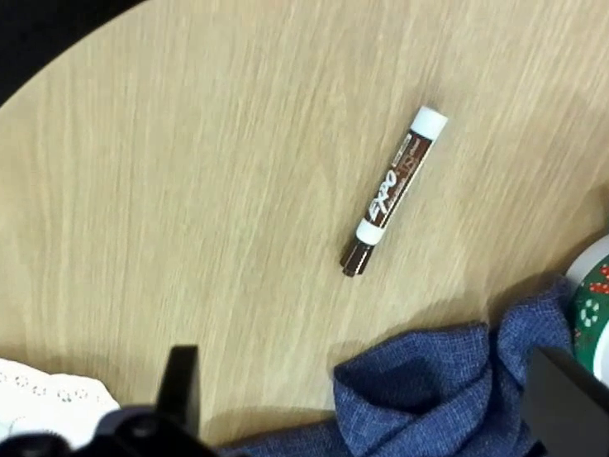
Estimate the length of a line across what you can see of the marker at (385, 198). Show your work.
Real span ≈ 11.7 cm
Edges: (344, 273), (435, 110)
Apparent span = √((435 - 344)² + (273 - 110)²) = 187 px
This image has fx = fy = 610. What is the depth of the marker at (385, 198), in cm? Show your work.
Distance from the camera = focal length × real span / apparent span = 610 × 11.7 / 187 = 38.2 cm
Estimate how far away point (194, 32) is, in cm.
36.4
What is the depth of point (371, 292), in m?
0.44
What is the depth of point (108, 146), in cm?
39.7
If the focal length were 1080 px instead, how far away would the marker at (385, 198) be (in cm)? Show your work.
Distance from the camera = focal length × real span / apparent span = 1080 × 11.7 / 187 = 67.6 cm
